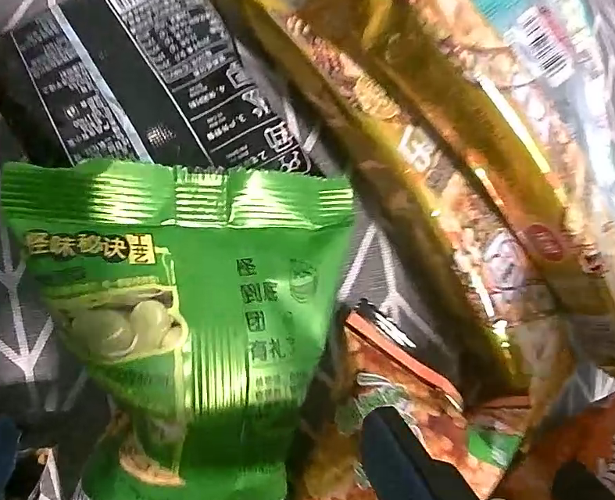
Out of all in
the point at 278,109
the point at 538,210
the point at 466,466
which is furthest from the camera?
the point at 278,109

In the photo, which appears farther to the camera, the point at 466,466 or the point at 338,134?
the point at 338,134

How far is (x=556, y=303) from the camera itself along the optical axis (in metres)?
0.181

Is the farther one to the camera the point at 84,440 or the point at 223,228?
the point at 84,440

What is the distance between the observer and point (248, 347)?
3.72 inches

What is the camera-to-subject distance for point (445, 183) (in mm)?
161

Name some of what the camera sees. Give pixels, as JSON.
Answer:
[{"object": "teal-edged clear pack", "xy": [548, 40]}]

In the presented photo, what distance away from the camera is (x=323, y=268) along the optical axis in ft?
0.371

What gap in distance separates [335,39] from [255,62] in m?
0.039

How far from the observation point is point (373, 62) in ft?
0.482

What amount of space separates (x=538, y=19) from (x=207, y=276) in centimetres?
17.1

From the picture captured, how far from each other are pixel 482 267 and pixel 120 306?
127 millimetres

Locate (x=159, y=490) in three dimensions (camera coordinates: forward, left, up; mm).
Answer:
(99, 33, -57)

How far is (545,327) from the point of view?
17.7 cm

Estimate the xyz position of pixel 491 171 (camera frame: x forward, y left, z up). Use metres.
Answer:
(0.155, -0.064, 0.026)

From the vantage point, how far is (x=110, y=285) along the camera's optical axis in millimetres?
86

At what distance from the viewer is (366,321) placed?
0.493 feet
